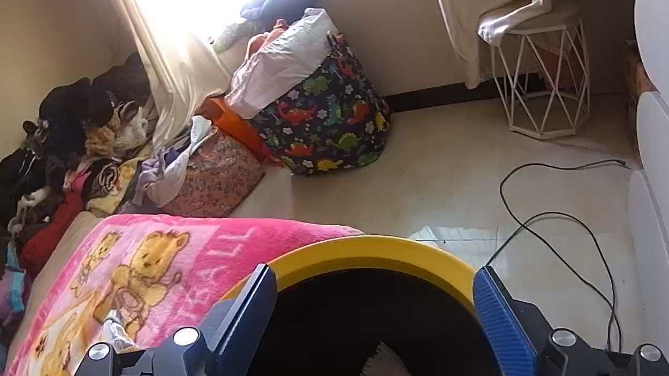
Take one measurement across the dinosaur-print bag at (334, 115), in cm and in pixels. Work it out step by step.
True size ≈ 49.7 cm
Endpoints: (287, 167), (368, 79)
Apparent size = √((368 − 287)² + (167 − 79)²) = 120 px
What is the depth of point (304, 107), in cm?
111.8
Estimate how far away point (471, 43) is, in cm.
103.1
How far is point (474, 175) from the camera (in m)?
1.05
